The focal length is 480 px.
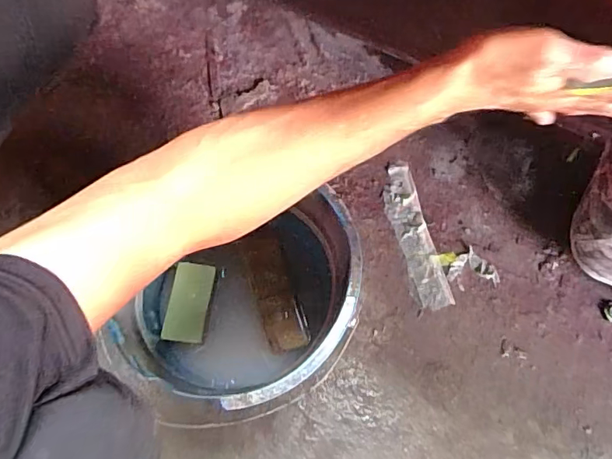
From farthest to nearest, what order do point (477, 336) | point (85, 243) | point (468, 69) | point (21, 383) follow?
point (477, 336) → point (468, 69) → point (85, 243) → point (21, 383)

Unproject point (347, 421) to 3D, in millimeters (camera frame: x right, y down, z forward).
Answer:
(58, 263, 653)

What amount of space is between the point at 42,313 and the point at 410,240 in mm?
583

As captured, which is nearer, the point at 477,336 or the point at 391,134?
the point at 391,134

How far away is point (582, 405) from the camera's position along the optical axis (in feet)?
2.17

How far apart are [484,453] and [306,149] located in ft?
1.73

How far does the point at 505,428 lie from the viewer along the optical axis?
65.5cm

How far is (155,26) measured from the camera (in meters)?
0.87

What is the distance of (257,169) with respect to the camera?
0.35 metres

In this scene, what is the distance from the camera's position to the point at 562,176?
77.9 cm

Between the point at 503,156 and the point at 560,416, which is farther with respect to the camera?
the point at 503,156

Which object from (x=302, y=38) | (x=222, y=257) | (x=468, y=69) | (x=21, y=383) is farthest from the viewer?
(x=302, y=38)

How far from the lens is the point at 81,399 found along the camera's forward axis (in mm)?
274

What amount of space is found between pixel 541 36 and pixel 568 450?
586 millimetres

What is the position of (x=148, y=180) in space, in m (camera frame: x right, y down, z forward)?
(-0.109, -0.035, 0.344)

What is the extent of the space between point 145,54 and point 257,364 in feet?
1.93

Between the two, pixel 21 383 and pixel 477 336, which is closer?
pixel 21 383

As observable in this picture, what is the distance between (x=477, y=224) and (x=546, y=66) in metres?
0.47

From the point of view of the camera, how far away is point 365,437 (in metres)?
0.64

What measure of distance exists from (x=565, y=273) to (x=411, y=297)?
260mm

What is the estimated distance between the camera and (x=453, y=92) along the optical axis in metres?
0.35

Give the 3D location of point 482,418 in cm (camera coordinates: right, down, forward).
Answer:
(25.1, 26.9, 66.0)

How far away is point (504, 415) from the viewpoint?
663 mm
